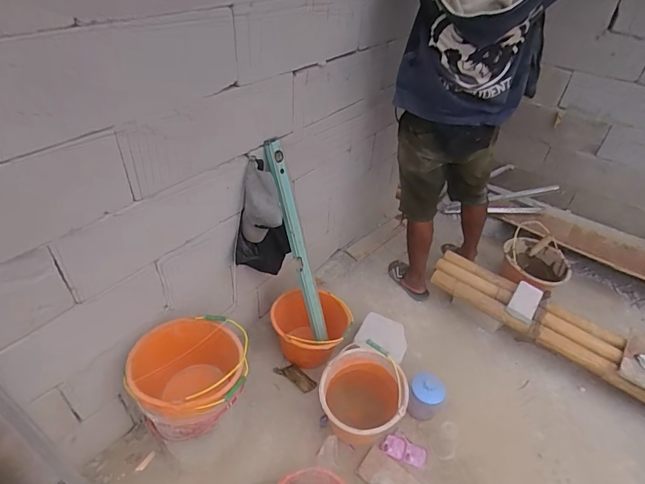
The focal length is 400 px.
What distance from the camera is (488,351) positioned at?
6.127 ft

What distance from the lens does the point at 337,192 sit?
1.920m

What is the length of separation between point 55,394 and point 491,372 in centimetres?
165.4

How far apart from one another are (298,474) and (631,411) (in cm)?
144.4

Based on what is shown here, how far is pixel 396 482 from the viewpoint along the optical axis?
133.5 centimetres

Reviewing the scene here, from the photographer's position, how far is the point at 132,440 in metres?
1.417

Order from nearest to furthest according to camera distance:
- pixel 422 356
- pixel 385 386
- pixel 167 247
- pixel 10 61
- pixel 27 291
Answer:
pixel 10 61 → pixel 27 291 → pixel 167 247 → pixel 385 386 → pixel 422 356

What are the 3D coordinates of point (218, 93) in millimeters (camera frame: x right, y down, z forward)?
(-285, -407, 1090)

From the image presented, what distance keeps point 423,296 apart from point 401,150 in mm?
793

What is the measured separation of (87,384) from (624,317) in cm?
250.9

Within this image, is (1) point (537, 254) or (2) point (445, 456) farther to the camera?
(1) point (537, 254)

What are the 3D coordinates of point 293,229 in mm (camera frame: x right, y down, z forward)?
(-105, -45, 1447)

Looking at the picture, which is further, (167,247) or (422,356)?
(422,356)

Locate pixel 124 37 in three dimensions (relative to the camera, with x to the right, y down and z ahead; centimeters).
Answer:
(-41.2, -42.5, 82.3)

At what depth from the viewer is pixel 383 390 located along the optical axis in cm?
160.1

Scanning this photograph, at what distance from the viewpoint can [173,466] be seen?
1413 mm

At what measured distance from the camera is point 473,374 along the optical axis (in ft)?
5.806

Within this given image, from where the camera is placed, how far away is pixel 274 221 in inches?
54.13

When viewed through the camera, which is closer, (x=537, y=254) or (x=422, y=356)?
(x=422, y=356)

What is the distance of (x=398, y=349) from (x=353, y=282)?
23.01 inches

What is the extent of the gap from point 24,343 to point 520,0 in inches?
62.42

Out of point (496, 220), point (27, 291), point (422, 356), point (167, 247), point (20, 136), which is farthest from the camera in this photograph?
point (496, 220)

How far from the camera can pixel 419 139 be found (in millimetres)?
1575
